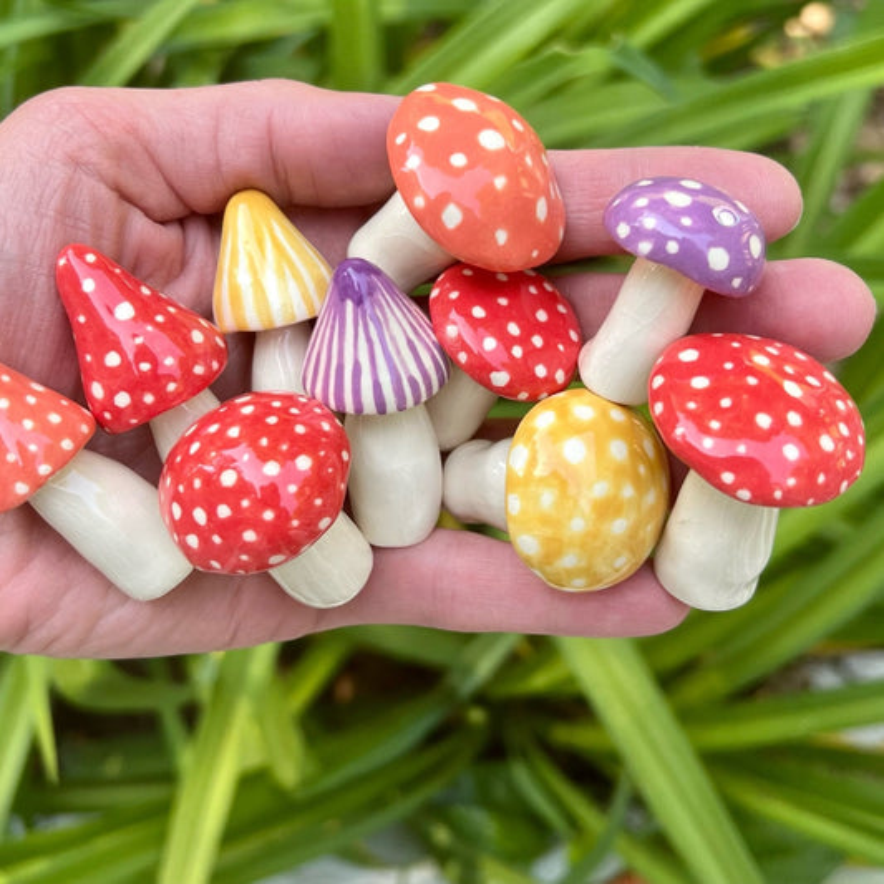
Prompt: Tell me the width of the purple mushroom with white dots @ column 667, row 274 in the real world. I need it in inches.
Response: 0.9 in

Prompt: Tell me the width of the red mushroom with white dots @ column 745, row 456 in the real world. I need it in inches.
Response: 1.1 in

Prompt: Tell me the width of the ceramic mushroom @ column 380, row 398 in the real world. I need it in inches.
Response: 0.8 in

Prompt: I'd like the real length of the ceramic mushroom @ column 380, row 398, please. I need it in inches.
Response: 1.8 in

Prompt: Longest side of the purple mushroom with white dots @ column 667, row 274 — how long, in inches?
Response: 1.4 in

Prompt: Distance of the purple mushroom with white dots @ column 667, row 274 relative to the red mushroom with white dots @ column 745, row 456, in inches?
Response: 1.4 in

